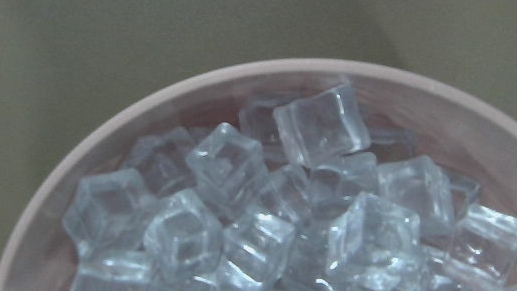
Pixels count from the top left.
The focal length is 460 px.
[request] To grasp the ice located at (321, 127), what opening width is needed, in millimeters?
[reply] Approximately 29 mm.
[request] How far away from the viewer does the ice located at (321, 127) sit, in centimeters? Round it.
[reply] Approximately 16 cm.
